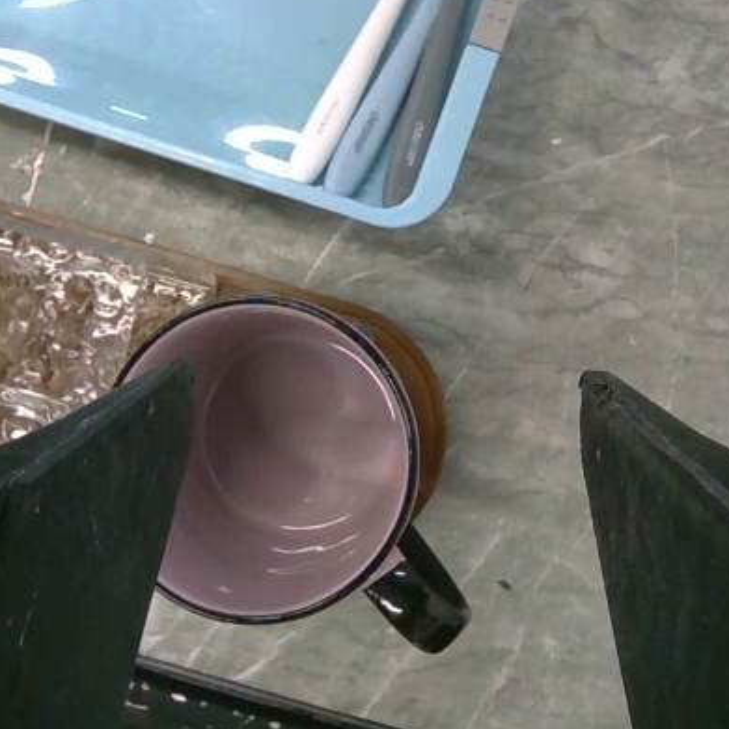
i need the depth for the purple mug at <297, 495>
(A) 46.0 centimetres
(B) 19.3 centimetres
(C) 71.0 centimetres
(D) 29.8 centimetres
D
